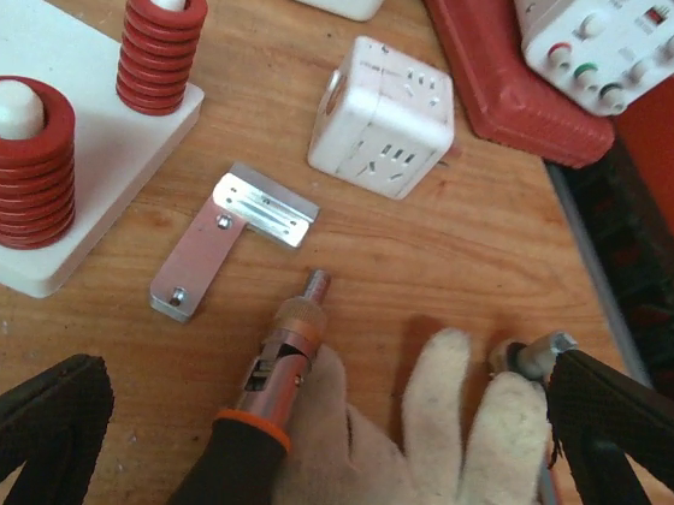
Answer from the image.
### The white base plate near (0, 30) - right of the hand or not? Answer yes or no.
No

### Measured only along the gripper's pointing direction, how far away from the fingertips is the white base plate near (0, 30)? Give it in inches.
5.7 inches along the approach axis.

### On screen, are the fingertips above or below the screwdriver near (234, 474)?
In the picture, the fingertips are above the screwdriver near (234, 474).

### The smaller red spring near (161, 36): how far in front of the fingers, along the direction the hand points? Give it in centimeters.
The smaller red spring near (161, 36): 11.5 centimeters.

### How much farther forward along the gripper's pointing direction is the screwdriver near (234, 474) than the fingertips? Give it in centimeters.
Around 1.6 centimeters to go.

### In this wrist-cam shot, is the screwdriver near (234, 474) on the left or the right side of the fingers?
Going by the photo, left.

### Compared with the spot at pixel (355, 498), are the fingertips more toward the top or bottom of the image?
The fingertips are nearer the top of the image than the spot at pixel (355, 498).

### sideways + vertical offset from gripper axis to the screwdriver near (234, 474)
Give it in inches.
The gripper should go 1.1 inches to the left and 2.3 inches down.

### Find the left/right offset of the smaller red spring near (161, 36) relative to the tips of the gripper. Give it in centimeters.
Close to 6.4 centimeters to the left.

